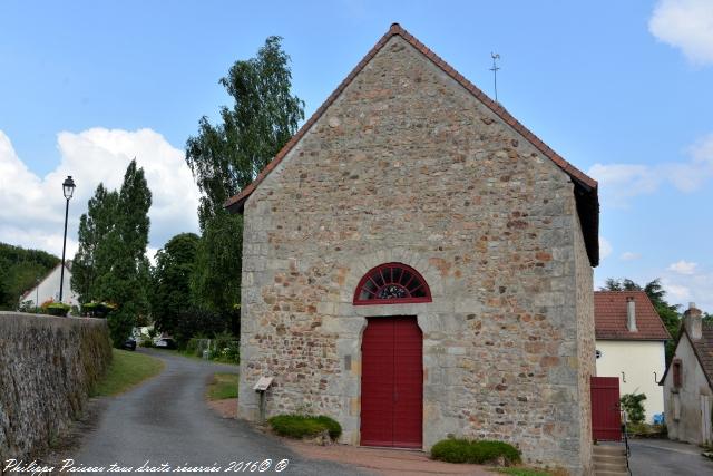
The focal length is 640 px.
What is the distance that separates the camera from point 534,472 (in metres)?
11.3

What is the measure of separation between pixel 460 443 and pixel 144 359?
19163mm

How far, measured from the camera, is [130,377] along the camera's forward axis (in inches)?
808

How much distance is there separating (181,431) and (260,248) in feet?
14.3

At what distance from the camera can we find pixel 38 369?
989 cm

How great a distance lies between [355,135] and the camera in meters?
14.2

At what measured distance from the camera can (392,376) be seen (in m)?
13.2

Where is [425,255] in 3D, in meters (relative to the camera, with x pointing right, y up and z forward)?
(1.41, -0.37, 13.17)

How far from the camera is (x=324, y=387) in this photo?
43.9 ft

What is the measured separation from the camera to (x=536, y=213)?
12.5 m

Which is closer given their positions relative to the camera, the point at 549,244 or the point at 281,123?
the point at 549,244

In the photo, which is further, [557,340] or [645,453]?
[645,453]

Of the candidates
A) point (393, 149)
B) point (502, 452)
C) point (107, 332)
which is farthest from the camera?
point (107, 332)

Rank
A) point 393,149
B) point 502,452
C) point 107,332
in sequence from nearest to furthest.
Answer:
point 502,452 → point 393,149 → point 107,332

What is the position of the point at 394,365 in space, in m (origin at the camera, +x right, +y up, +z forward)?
(0.80, -2.63, 13.25)

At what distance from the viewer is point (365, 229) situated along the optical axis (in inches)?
541

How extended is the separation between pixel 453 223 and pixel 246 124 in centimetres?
1476

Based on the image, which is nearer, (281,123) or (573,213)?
(573,213)

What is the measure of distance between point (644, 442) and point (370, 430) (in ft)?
72.1

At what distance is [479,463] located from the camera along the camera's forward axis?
1176 cm

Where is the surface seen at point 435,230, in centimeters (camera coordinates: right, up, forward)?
(162, 16, 1319)

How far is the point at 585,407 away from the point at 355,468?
204 inches

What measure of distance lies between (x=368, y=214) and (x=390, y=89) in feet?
9.19
